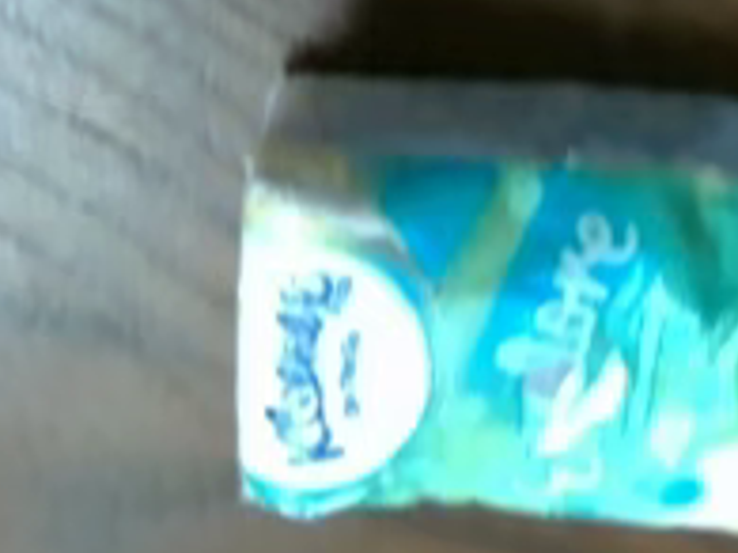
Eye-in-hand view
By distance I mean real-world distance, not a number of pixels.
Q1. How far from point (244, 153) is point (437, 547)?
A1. 8.0 centimeters or so.

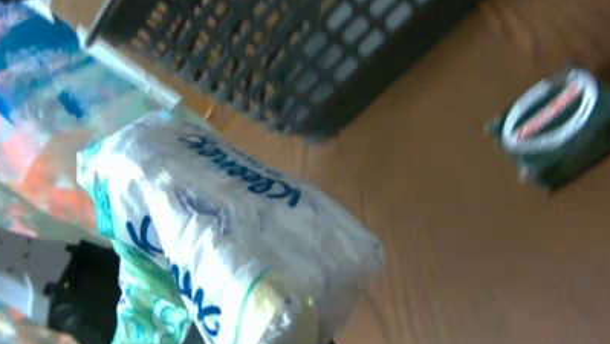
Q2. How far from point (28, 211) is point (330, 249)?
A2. 122.2 centimeters or so.

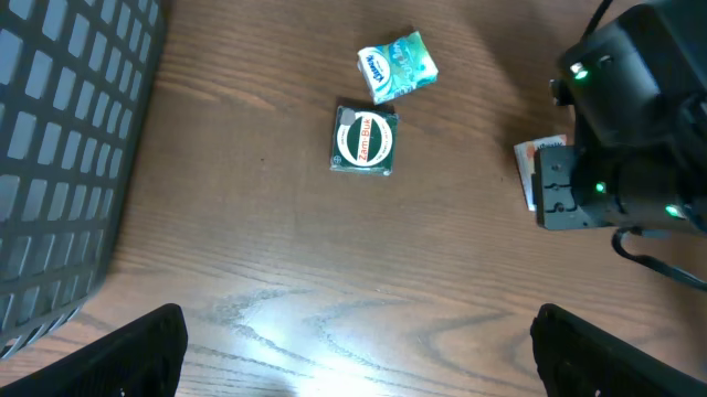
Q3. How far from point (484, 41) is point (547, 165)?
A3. 20.6 centimeters or so.

